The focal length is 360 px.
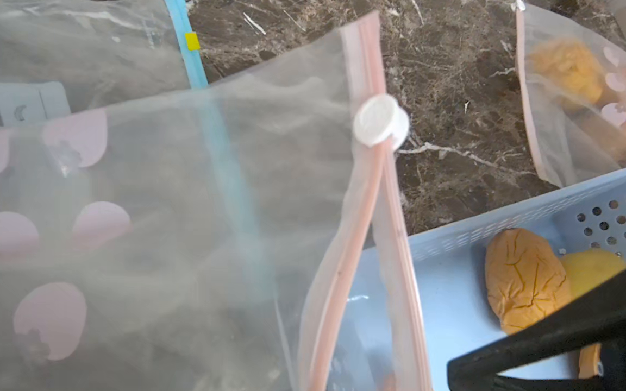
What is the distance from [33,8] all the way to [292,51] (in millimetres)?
198

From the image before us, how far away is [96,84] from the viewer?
273 mm

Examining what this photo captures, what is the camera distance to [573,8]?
0.599 meters

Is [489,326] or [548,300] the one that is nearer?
[548,300]

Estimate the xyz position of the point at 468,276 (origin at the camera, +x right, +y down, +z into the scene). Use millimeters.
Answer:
(139, 68, 322)

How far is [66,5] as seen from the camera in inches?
11.49

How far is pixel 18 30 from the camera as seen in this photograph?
271 mm

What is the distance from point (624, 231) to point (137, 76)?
1.461ft

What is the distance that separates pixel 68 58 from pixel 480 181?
37.0 cm

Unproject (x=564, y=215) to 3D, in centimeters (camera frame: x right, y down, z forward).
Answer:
(26.2, 2.1, 38.2)

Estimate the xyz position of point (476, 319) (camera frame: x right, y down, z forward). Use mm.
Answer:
(142, 101, 307)

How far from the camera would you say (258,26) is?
355 millimetres

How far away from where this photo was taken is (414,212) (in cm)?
33.4

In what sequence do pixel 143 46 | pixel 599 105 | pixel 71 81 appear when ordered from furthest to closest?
pixel 599 105, pixel 143 46, pixel 71 81

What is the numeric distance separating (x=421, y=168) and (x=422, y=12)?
0.662 feet

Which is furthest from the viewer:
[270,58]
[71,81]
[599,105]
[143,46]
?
[599,105]

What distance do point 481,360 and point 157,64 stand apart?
0.954ft

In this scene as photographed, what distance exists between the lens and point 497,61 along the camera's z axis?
1.553ft

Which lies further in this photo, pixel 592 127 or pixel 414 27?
pixel 414 27

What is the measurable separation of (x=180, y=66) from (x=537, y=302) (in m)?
0.330

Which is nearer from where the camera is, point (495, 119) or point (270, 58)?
point (270, 58)

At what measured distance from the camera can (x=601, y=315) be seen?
0.123 m

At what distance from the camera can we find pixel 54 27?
281mm
